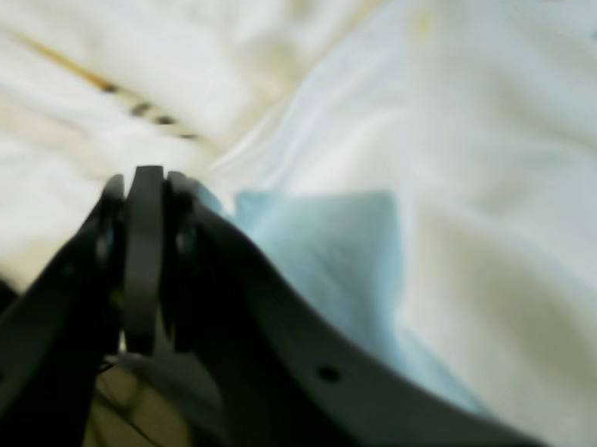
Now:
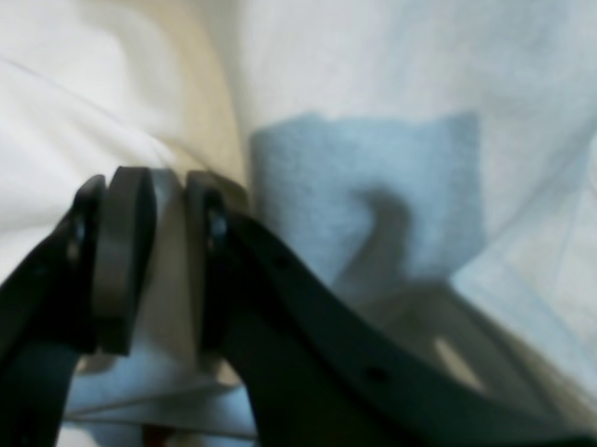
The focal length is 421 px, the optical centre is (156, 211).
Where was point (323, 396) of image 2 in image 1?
on the gripper
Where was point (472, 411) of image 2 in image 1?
on the gripper
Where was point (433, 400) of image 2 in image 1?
on the gripper
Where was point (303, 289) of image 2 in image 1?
on the gripper
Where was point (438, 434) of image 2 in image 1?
on the gripper
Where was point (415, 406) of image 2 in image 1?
on the gripper
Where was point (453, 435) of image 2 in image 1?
on the gripper
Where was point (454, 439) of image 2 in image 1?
on the gripper
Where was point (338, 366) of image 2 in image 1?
on the gripper
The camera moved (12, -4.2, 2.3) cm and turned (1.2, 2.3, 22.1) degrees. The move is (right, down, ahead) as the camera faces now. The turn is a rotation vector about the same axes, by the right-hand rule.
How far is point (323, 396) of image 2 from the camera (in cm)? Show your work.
Same point in image 1: it moves with the camera, so can't triangulate
Depth by eye ≈ 5.8 cm
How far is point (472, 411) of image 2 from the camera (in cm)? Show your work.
Same point in image 1: it moves with the camera, so can't triangulate
Depth by eye ≈ 4.9 cm
